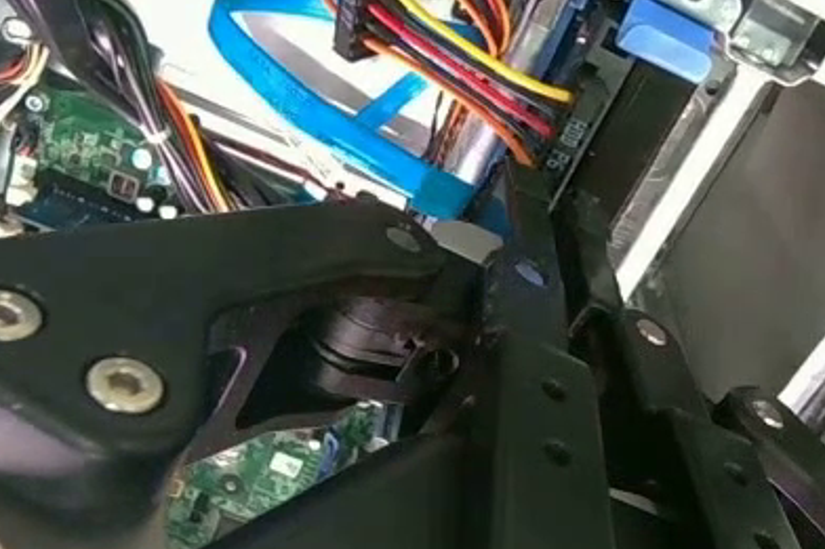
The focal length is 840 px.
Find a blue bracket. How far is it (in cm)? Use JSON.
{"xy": [666, 34], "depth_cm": 14.6}
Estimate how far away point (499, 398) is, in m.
0.085
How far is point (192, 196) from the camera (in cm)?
26.8
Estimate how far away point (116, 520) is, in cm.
6.9
